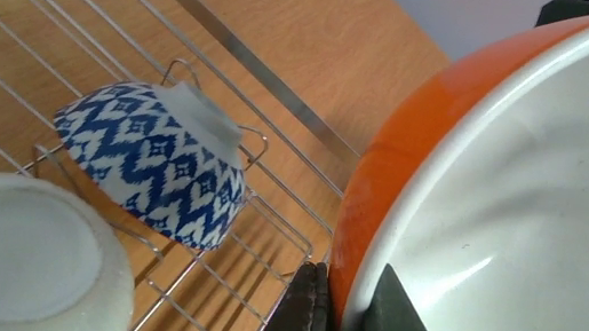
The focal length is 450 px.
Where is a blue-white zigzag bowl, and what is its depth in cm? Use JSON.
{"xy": [153, 164], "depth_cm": 21.3}
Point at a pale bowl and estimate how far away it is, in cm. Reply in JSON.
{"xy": [38, 283], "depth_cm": 15.4}
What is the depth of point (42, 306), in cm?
15.1
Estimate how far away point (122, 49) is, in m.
0.366
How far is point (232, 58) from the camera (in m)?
0.437
